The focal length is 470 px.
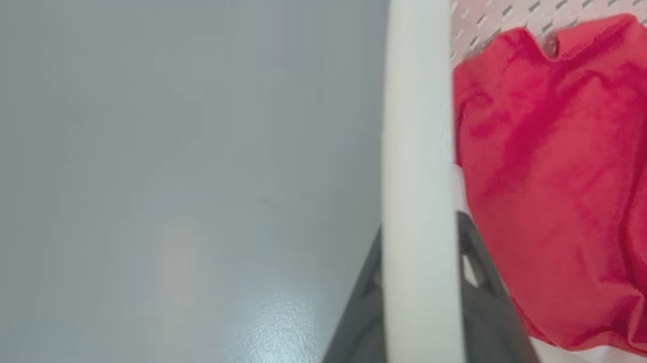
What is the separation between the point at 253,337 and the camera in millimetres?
226

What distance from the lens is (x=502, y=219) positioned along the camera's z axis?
171 mm

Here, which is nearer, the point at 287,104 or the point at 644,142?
the point at 644,142

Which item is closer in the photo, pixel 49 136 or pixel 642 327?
pixel 642 327

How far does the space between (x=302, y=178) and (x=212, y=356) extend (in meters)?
0.087

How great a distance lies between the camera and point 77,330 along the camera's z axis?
229mm

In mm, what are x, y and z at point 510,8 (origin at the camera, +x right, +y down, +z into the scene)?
(64, -62, 154)

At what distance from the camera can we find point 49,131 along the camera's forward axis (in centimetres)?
23.3

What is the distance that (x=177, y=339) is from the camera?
22.8 centimetres

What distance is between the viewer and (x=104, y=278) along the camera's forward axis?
0.755 ft

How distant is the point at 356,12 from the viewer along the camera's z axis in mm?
231

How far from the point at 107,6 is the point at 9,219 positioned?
10.2cm

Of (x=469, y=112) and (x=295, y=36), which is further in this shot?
(x=295, y=36)

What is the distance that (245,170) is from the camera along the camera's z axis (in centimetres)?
23.0

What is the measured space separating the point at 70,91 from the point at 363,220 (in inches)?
5.57

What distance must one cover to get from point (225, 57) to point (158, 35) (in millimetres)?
31

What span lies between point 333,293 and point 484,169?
9.5cm

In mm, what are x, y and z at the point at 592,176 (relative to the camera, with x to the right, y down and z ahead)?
(107, -2, 172)

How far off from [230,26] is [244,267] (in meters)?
0.112

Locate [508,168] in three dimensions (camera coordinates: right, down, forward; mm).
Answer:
(70, -5, 173)

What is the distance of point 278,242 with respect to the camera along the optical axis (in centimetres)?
22.8
